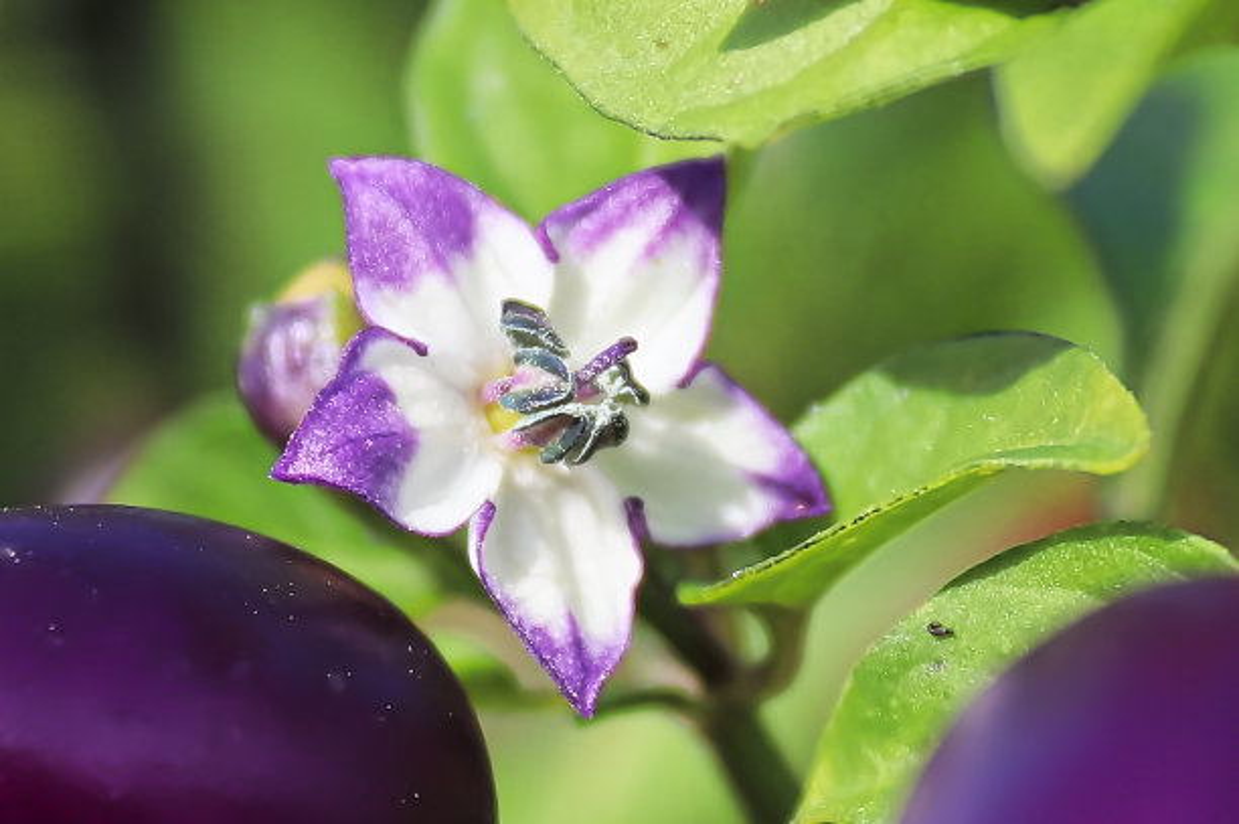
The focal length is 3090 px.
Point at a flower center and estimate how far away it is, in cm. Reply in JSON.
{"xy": [559, 391], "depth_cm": 12.7}
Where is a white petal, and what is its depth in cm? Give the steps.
Location: (561, 571)
Opposite edges: (531, 460), (592, 713)
Size in pixels = √((592 − 531)² + (713 − 460)²) = 260 px
True size ≈ 1.1 cm
Depth = focal length × true size / size in pixels = 3090 × 1.1 / 260 = 13.1 cm
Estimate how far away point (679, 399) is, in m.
0.13
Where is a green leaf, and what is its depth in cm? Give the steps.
Location: (940, 448)
Opposite edges: (681, 594), (1102, 363)
Size in pixels = √((1102 − 681)² + (594 − 363)²) = 480 px
True size ≈ 2.0 cm
Depth = focal length × true size / size in pixels = 3090 × 2.0 / 480 = 12.9 cm
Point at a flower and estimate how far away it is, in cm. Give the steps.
Location: (547, 393)
Opposite edges: (369, 158), (665, 543)
Size in pixels = √((665 − 369)² + (543 − 158)²) = 486 px
True size ≈ 2.0 cm
Depth = focal length × true size / size in pixels = 3090 × 2.0 / 486 = 12.7 cm
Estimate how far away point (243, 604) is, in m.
0.12
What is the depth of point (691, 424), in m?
0.13
